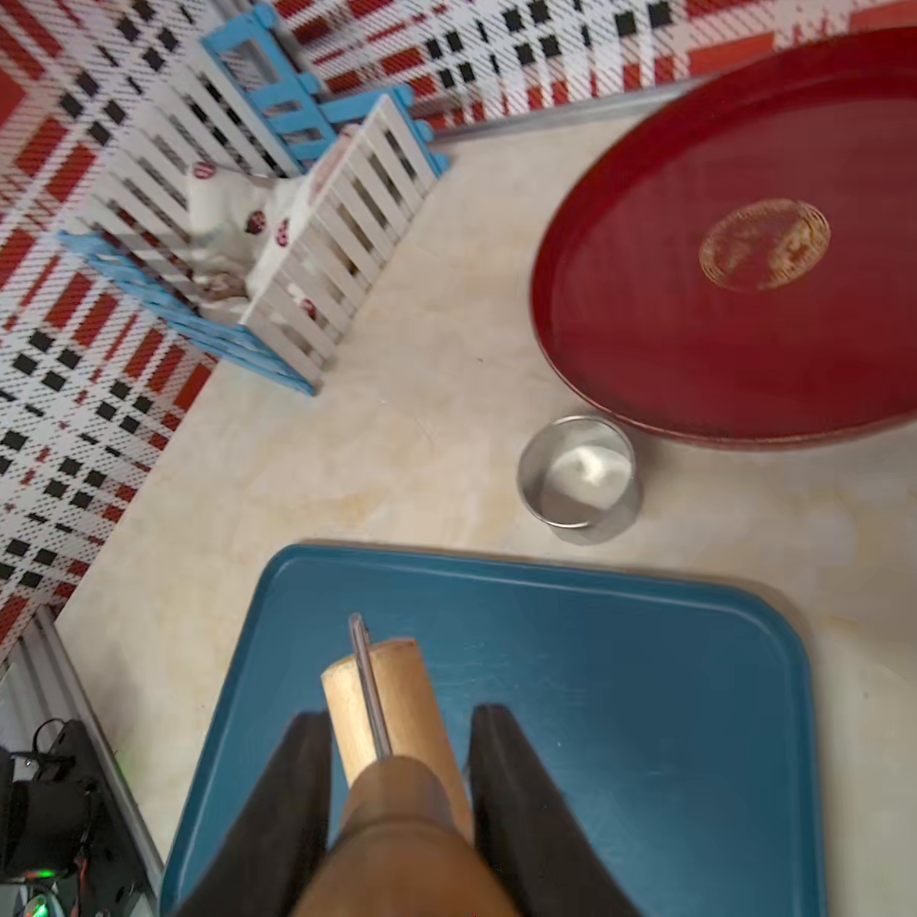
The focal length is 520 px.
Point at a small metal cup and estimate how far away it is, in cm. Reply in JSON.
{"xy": [577, 463], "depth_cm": 35.6}
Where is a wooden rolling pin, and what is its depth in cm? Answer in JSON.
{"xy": [408, 725], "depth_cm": 13.4}
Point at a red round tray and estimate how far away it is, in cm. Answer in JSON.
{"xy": [848, 232], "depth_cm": 32.0}
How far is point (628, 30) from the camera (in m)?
0.489
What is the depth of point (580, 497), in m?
0.345
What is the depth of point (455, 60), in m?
0.607
